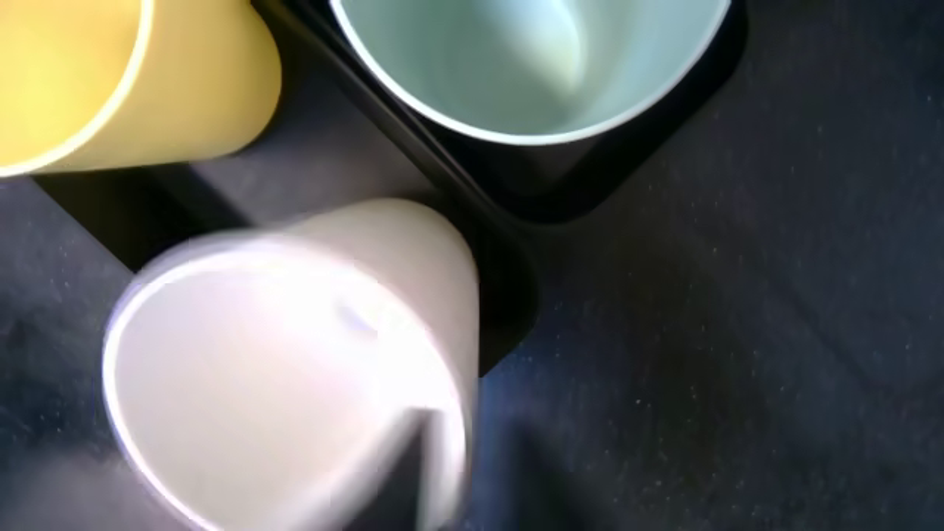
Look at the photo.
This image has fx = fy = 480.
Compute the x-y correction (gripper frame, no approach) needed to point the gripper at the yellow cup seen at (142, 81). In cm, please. 5.8 cm left / 6.3 cm up
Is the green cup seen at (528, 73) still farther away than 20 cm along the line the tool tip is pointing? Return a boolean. false
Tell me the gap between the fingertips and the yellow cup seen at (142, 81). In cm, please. 8.7 cm
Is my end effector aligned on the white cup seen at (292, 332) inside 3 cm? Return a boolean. false
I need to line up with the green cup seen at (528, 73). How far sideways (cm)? 1.7 cm right
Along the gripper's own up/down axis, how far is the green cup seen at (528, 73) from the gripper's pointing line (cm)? 5.6 cm up
